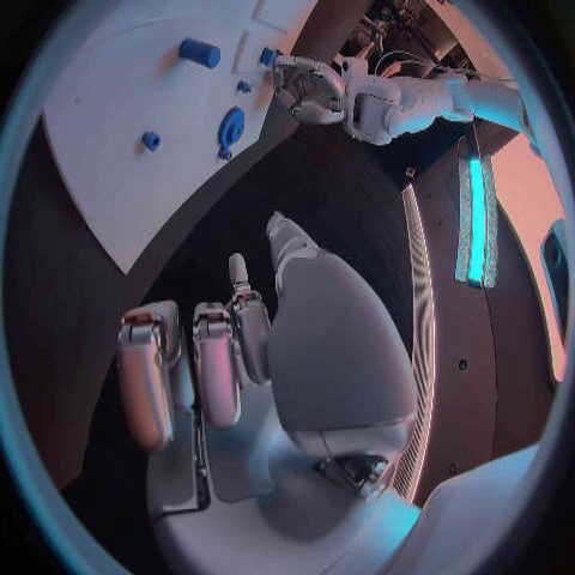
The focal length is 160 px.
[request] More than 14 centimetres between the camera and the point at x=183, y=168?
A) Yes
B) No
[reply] A)
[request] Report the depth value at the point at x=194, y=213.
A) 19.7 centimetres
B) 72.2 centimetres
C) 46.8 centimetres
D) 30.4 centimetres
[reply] D)
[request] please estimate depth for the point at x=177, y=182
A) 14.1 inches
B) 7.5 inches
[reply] B)
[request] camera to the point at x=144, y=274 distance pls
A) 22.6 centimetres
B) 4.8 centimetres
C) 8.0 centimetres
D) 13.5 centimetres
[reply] A)
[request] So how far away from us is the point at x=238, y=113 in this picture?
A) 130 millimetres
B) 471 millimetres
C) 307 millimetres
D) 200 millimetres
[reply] D)
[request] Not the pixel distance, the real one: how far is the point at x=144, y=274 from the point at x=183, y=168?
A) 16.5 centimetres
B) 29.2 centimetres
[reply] A)
